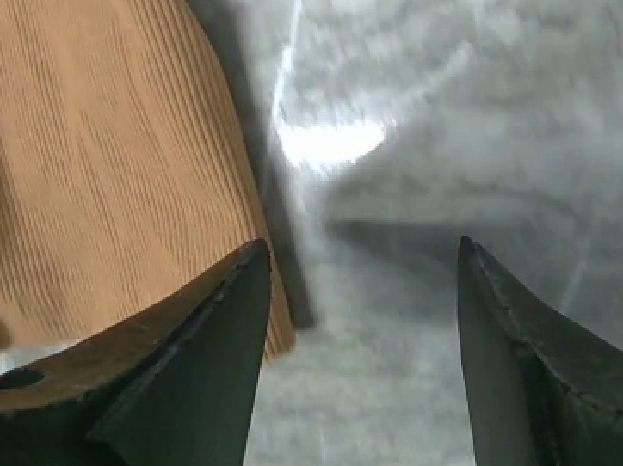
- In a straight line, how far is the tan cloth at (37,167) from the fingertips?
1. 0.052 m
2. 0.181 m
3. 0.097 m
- 3
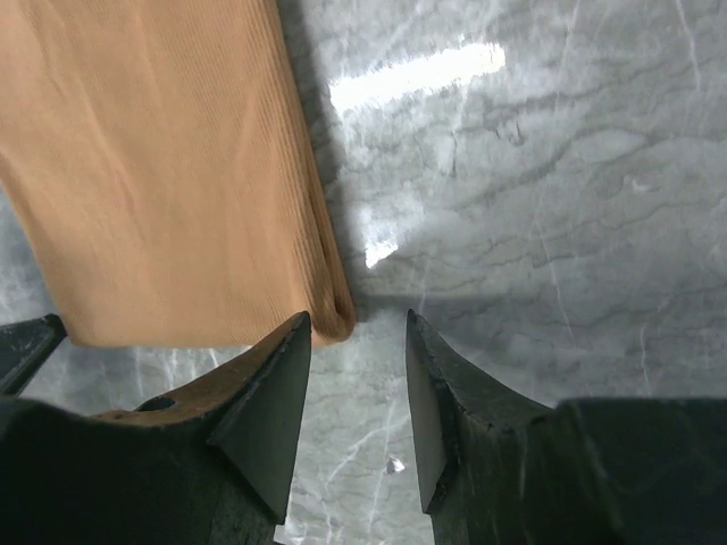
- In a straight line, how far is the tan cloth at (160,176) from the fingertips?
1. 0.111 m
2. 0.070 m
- 1
